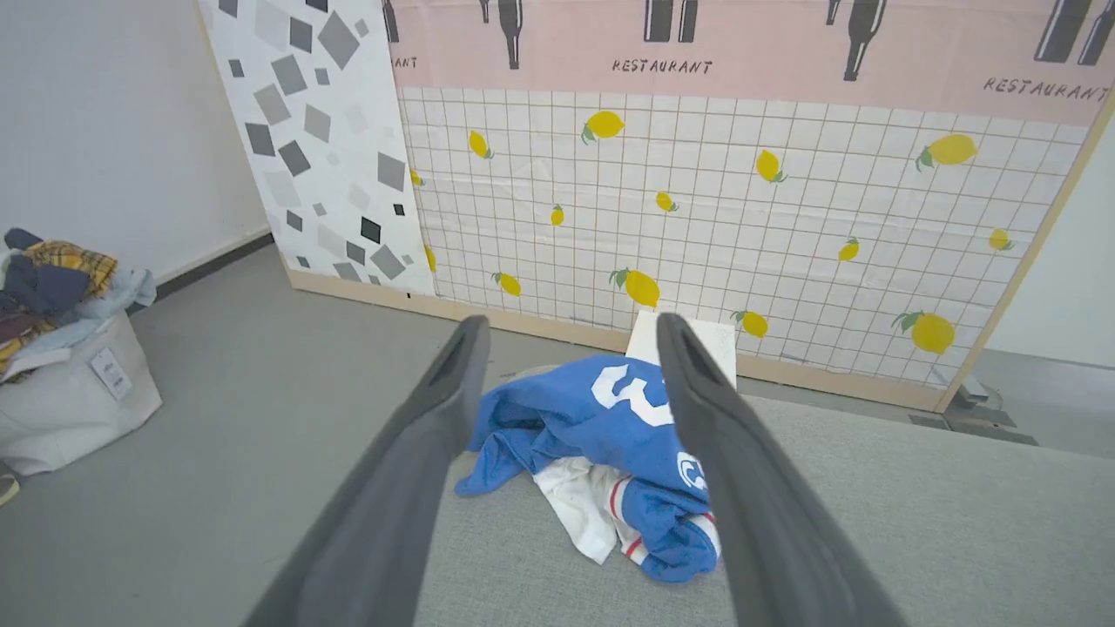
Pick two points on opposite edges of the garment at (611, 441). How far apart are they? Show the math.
True size ≈ 16.0 cm
Edges: (577, 547), (638, 360)
Size in the image = √((638 - 577)² + (547 - 360)²) = 197 px
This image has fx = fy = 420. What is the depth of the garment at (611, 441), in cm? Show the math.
Distance = focal length · true size / size in the image = 420 · 16.0 / 197 = 34.1 cm
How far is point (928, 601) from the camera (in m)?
0.280
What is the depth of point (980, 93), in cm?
61.6
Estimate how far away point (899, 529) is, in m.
0.327
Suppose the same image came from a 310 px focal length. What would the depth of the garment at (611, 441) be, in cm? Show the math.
Distance = focal length · true size / size in the image = 310 · 16.0 / 197 = 25.2 cm
